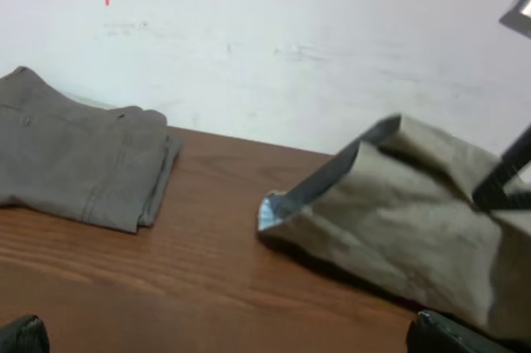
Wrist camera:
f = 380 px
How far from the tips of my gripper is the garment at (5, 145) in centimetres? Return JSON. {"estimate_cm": 42.1}
